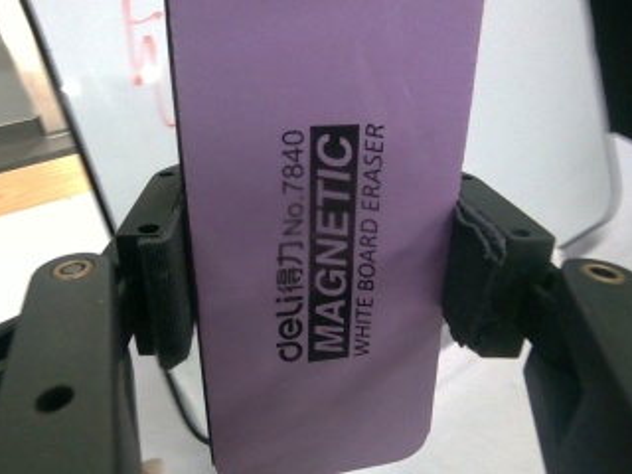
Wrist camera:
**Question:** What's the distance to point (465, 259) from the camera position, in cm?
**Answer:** roughly 9.1 centimeters

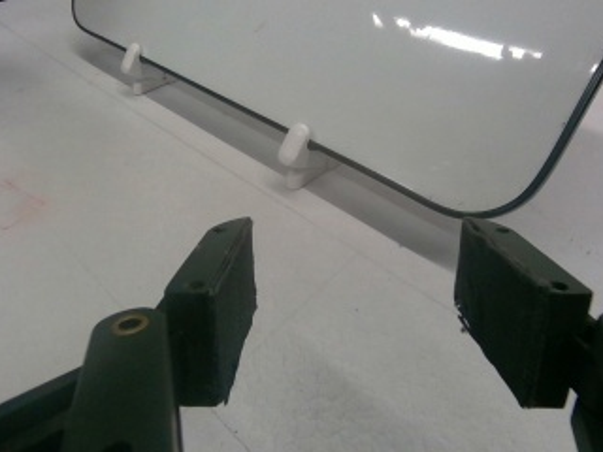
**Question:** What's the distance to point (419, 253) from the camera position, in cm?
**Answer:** roughly 19.6 centimeters

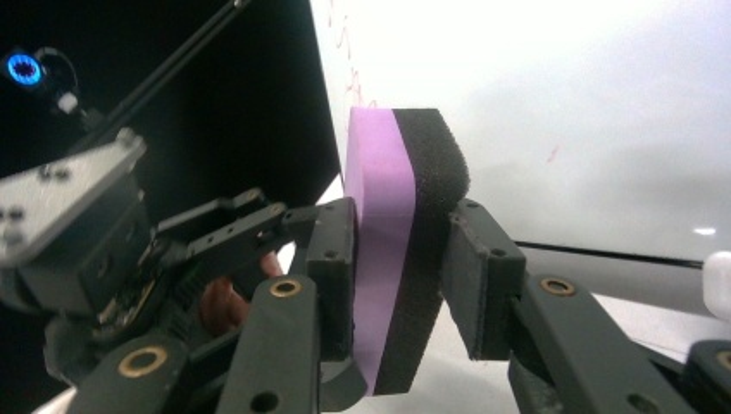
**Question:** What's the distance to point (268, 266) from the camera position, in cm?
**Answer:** roughly 19.2 centimeters

